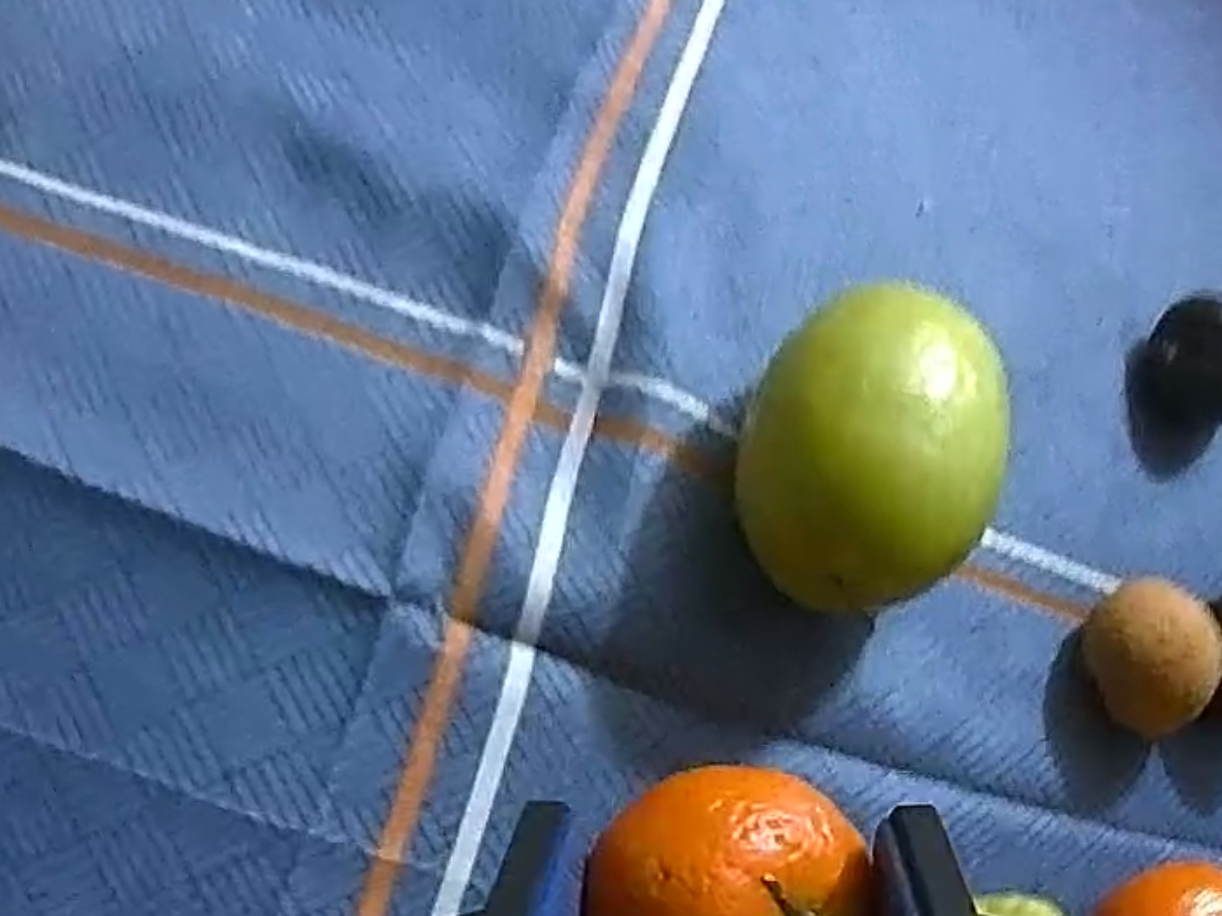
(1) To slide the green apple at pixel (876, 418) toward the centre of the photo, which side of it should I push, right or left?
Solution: right
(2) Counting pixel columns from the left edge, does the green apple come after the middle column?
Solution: yes
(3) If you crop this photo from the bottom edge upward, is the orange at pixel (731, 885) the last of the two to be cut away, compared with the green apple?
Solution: no
